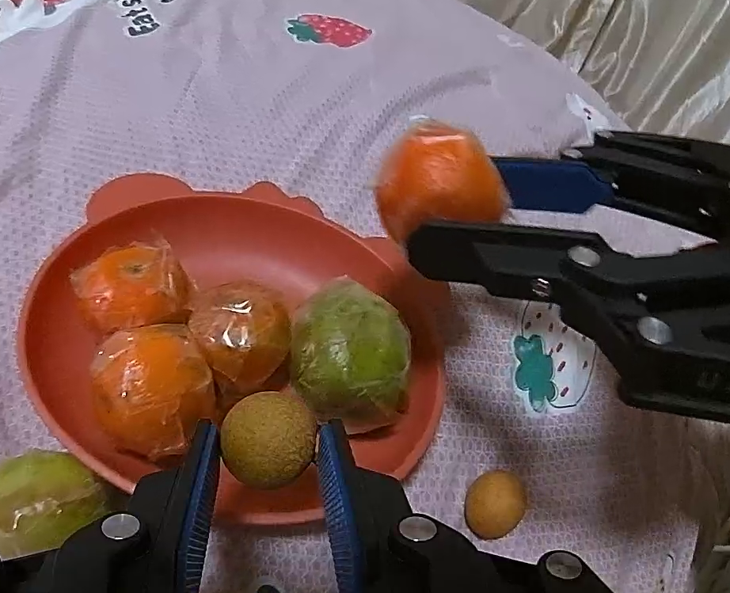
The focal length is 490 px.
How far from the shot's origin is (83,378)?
0.147 meters

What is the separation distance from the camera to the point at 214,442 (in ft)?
0.337

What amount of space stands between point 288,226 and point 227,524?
0.124 m

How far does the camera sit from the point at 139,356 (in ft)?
0.434

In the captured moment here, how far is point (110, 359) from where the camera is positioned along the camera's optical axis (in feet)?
0.428

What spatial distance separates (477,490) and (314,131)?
19.8cm

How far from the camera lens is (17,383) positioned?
0.463 ft

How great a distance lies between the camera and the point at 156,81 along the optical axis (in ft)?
0.816

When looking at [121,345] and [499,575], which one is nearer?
[499,575]

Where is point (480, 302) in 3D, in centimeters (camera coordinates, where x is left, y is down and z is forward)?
(-5.4, 0.3, 22.4)

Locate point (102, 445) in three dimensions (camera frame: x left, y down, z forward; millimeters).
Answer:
(81, 47, 132)

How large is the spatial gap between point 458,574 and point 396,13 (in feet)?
1.513

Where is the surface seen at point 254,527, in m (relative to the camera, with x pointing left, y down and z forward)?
(0.035, 0.078, 0.147)

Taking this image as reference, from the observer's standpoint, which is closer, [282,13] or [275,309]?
[275,309]

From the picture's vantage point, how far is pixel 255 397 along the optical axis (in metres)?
0.119

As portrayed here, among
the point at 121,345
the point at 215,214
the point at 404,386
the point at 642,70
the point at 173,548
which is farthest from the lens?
the point at 642,70

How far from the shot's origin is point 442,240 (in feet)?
0.424

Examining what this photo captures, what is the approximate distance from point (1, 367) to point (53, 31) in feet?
0.867

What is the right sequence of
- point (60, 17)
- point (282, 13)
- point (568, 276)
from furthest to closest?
point (282, 13), point (60, 17), point (568, 276)

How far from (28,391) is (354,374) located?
0.348ft

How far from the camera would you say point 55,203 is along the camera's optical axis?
183 mm
